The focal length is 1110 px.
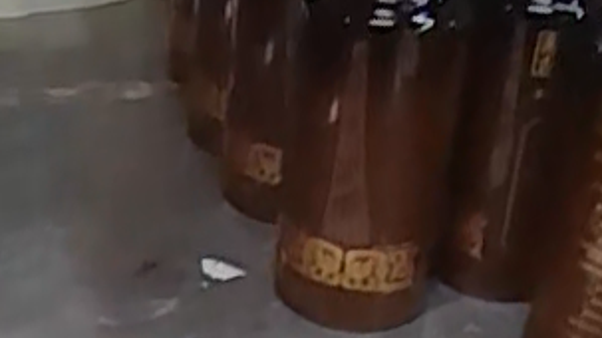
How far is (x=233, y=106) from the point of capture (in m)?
0.65

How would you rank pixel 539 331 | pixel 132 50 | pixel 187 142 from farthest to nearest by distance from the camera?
pixel 132 50
pixel 187 142
pixel 539 331

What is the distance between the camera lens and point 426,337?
1.804 feet

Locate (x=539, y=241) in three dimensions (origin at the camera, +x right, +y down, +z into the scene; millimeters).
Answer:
(122, 37, 573)

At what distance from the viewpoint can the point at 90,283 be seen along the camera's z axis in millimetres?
570

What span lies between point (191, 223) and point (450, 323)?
16.3 centimetres

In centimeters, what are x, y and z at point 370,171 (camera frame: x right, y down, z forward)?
(3.3, 0.1, 53.1)

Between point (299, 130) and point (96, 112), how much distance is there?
202mm

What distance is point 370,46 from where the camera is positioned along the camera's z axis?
1.652 ft

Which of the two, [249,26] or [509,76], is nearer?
[509,76]

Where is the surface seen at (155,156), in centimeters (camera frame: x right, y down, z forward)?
(-9.2, -0.8, 69.9)

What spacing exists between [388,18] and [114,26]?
489mm

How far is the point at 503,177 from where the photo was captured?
0.56m

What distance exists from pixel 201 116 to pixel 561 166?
0.841 ft

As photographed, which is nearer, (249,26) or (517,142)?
(517,142)

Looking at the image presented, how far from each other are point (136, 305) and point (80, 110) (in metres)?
0.22

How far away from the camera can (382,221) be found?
544 mm

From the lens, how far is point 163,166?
0.69 m

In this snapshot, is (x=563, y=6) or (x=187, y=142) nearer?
(x=563, y=6)

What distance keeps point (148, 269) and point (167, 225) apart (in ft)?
0.17

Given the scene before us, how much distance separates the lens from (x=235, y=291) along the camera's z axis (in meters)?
0.57

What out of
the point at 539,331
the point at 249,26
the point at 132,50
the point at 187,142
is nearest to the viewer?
the point at 539,331

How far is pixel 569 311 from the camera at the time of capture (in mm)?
508
